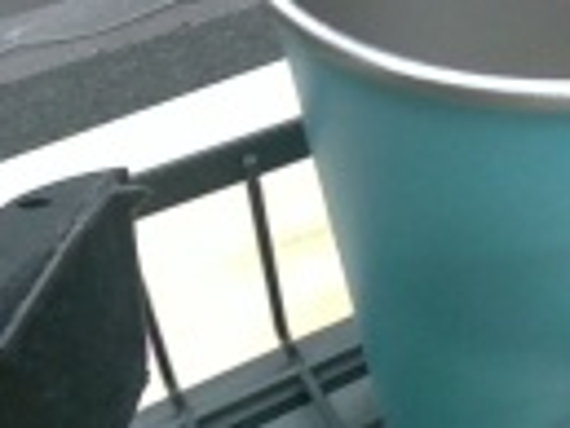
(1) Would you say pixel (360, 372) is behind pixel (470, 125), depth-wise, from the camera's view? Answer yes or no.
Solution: yes
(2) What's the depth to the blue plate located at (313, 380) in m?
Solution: This photo doesn't show any blue plate.
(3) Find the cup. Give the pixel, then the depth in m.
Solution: (550, 138), 0.110 meters
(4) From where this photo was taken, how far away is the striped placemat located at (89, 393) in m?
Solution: I can't answer that: there isn't a striped placemat in the photo.
